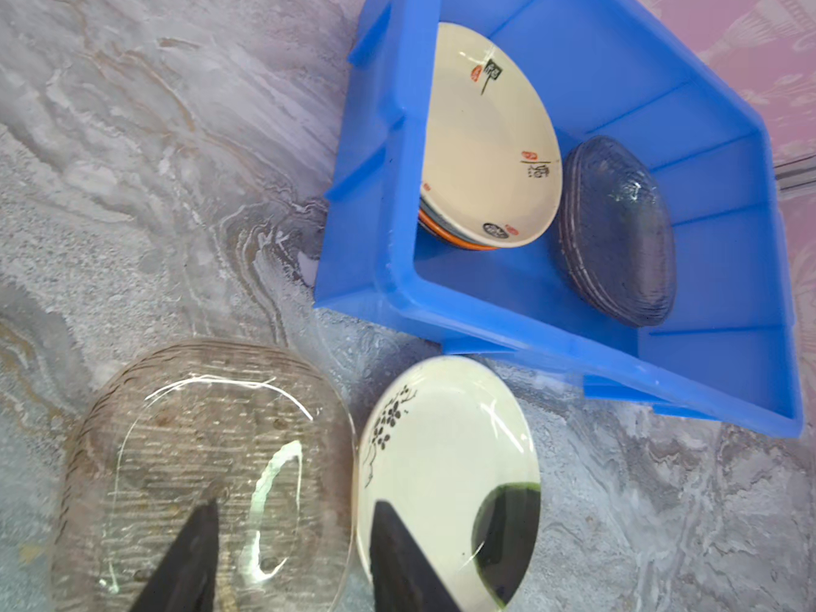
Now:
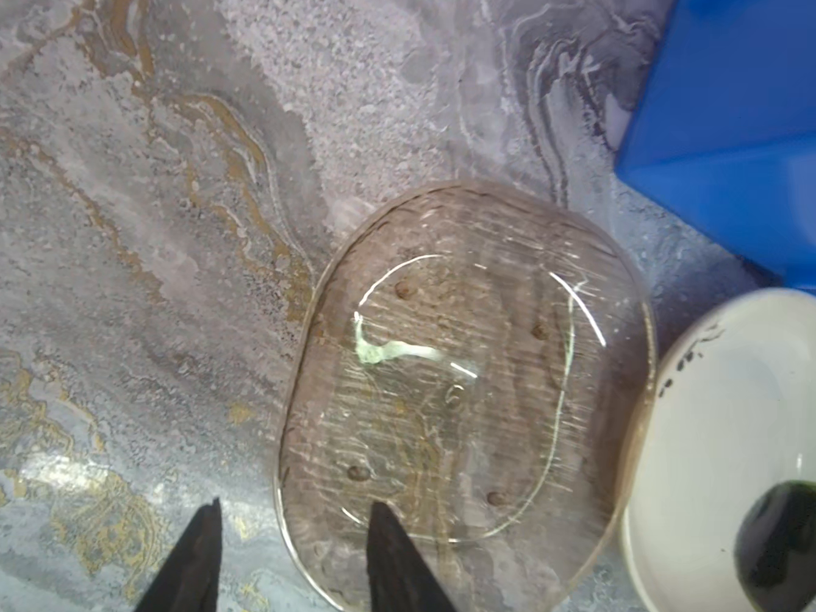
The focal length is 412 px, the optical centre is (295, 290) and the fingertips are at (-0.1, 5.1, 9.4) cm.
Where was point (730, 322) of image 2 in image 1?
[417, 384]
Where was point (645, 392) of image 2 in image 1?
[354, 453]
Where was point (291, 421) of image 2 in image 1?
[71, 546]
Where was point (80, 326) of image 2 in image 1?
out of view
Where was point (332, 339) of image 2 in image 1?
[107, 470]
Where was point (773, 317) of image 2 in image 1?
[442, 375]
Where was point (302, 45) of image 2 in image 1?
[56, 266]
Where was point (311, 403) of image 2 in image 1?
[94, 526]
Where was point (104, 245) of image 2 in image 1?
out of view
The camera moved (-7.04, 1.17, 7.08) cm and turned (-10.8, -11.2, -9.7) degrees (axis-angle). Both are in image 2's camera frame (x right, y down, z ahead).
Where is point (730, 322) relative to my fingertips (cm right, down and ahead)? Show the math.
Same point in image 1: (417, 384)
Lens distortion: small
With the camera's turn undone = (417, 384) rotated by (10.8, 11.2, 9.7) degrees = (493, 336)
Shift in x = 493 - 730 = -237 px
Pixels from centre = 493 - 295 = 198 px
Depth = (focal length * move right - pixels from centre * move ahead) / shift = (412 * (-7.04) - 198 * 7.08) / (-237) = (-2900.48 - 1401.84) / (-237) = -4302.32 / (-237) = 18.2 cm
Right of the camera = (x - centre x) * depth / focal length = (730 - 295) * 18.2 / 412 = 19.2 cm
Down from the camera = (y - centre y) * depth / focal length = (322 - 290) * 18.2 / 412 = 1.4 cm
Offset = (right, down, depth) - fingertips = (19.2, 1.4, 18.2) - (-0.1, 5.1, 9.4) = (19.3, -3.7, 8.8) cm
Between the fingers? no
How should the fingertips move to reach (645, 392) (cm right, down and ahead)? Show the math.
Same point in image 1: (354, 453)
Lens distortion: small
With the camera's turn undone = (354, 453) rotated by (10.8, 11.2, 9.7) degrees = (411, 387)
Shift in x = 411 - 645 = -234 px
Pixels from centre = 411 - 295 = 116 px
Depth = (focal length * move right - pixels from centre * move ahead) / shift = (412 * (-7.04) - 116 * 7.08) / (-234) = (-2900.48 - 821.28) / (-234) = -3721.76 / (-234) = 15.9 cm
Right of the camera ~ 13.6 cm
Down from the camera ~ 3.7 cm
Offset = (right, down, depth) - fingertips = (13.6, 3.7, 15.9) - (-0.1, 5.1, 9.4) = (13.7, -1.4, 6.5) cm
Between the fingers? no
